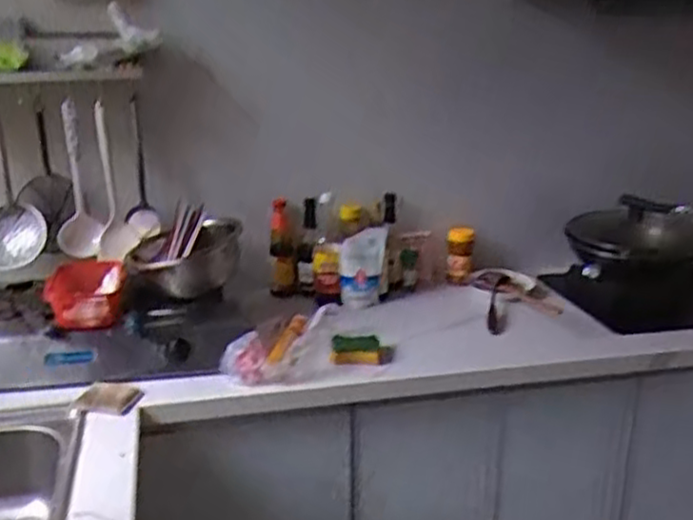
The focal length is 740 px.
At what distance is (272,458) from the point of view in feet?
5.183

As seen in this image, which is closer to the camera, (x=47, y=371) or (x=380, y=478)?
(x=47, y=371)

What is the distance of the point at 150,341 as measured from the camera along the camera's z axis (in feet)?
4.987

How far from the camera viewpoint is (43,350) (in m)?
1.505

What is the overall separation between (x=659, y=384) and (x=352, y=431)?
2.425 feet

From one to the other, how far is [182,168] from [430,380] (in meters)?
0.818

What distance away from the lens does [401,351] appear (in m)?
1.691

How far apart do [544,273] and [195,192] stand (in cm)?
101.0

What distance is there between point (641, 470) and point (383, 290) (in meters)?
0.802

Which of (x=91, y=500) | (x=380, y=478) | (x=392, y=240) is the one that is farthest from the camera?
(x=392, y=240)

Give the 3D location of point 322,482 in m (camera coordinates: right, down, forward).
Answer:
(-0.055, 0.499, 1.660)

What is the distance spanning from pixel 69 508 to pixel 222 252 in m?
0.662

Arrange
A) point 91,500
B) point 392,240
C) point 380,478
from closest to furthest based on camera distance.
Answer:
point 91,500 → point 380,478 → point 392,240

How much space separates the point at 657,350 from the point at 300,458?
84.8 cm

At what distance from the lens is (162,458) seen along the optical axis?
146.4 cm

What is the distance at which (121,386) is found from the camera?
1.418m

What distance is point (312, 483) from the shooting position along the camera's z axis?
1.655 meters

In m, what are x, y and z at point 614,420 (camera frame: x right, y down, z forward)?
(0.643, 0.385, 1.777)

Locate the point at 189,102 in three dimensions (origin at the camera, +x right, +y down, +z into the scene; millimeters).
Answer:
(-373, -375, 1759)

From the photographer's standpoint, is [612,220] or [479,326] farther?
[612,220]

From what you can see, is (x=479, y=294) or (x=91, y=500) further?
(x=479, y=294)

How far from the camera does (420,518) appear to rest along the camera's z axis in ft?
5.938

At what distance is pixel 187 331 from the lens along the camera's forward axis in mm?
1536
